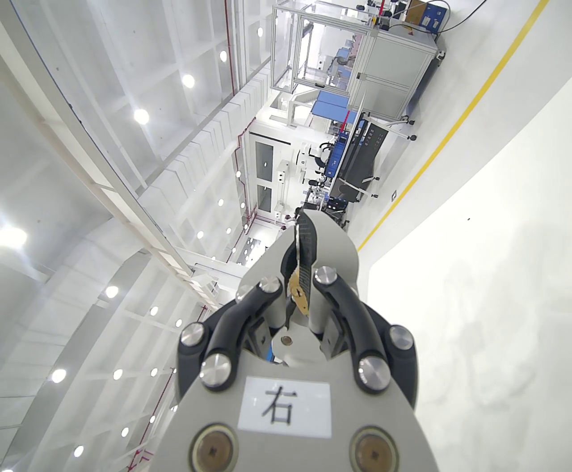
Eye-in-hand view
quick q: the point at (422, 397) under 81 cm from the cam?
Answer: yes
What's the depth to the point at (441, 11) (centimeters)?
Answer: approx. 228.3 cm
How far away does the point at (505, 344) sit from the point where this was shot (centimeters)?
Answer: approx. 23.4 cm
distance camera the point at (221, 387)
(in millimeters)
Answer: approx. 67 mm
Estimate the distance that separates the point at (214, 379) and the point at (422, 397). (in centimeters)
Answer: approx. 45.0 cm
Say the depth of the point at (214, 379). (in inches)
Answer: approx. 2.7 in
